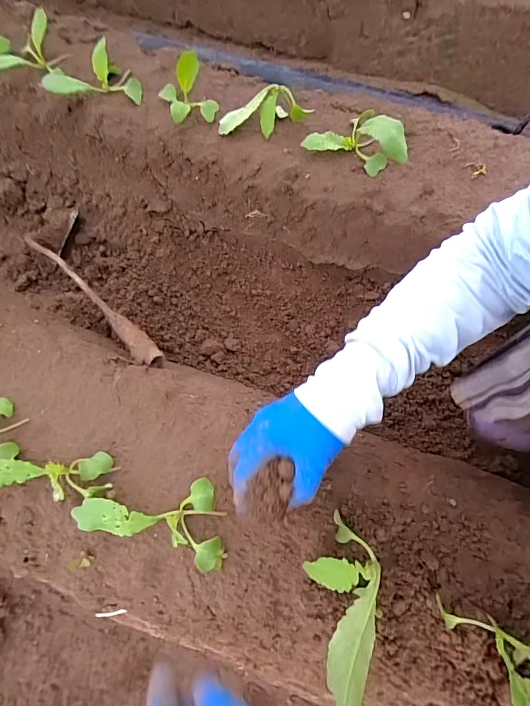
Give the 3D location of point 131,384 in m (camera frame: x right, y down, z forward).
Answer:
(-0.153, 0.037, 0.440)

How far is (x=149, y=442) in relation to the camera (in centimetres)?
41.7

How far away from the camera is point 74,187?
23.97 inches

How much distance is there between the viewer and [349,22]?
723mm

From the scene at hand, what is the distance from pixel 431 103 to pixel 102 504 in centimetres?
87.4

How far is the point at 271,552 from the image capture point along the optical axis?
15.02 inches

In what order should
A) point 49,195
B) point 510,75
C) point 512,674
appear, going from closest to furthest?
point 512,674 < point 49,195 < point 510,75

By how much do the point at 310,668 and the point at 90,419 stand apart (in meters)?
0.34

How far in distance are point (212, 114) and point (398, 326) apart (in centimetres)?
40.7

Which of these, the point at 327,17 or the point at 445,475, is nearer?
the point at 445,475

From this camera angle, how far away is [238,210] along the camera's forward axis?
573 mm

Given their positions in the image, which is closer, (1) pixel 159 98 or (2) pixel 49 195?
(1) pixel 159 98

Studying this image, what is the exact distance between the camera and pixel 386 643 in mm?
352

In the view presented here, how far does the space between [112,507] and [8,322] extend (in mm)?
269

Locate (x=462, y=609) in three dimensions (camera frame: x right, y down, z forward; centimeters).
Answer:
(17.4, 22.7, 33.9)

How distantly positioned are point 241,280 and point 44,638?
54.1 centimetres

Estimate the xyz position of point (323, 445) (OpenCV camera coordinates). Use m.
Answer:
(0.048, 0.076, 0.316)

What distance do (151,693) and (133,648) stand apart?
30.6cm

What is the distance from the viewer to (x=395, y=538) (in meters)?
0.39

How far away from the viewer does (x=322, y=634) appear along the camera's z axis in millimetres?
370

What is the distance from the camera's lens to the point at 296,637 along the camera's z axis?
0.37 m

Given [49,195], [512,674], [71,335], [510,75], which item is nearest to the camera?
[512,674]

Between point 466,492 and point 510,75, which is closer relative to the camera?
point 466,492
